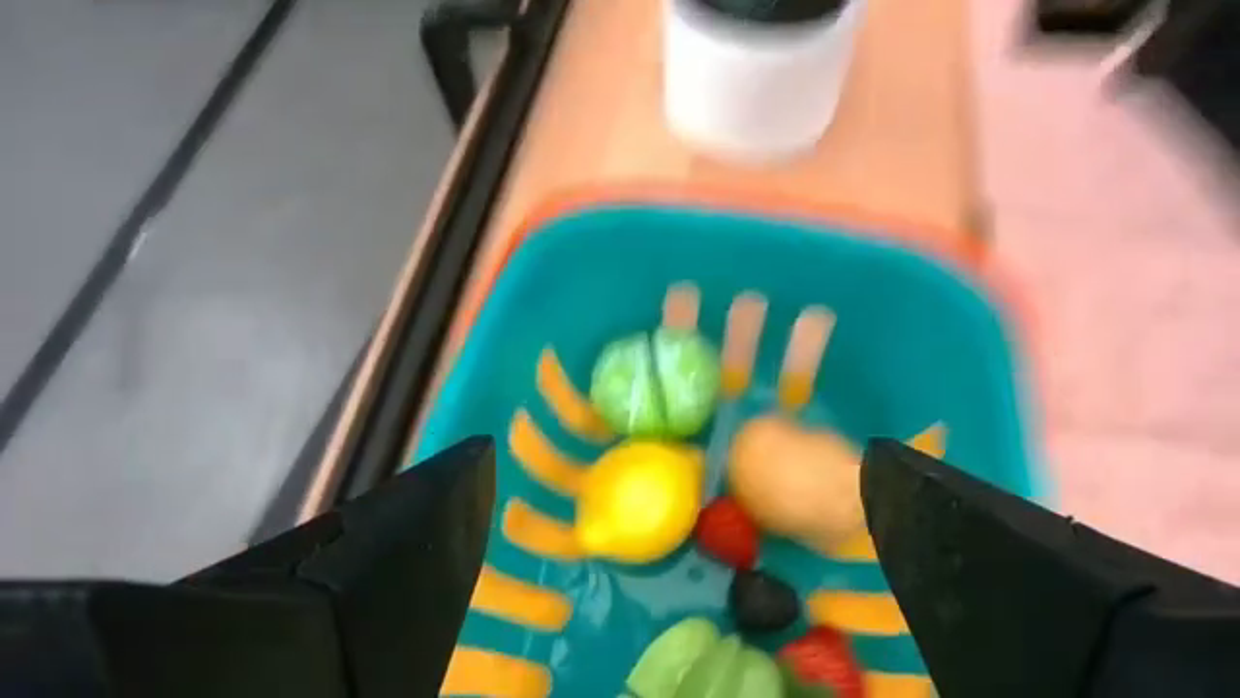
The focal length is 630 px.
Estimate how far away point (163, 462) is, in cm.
122.9
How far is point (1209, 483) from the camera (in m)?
0.245
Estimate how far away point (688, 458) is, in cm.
23.4
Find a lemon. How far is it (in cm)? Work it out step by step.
Location: (640, 499)
Edges: (630, 562), (648, 441)
Span in the image = sqrt((648 - 630)^2 + (562 - 441)^2) = 122 px
Real span ≈ 4.3 cm
Depth = focal length * real span / span in the image = 630 * 4.3 / 122 = 22.2 cm
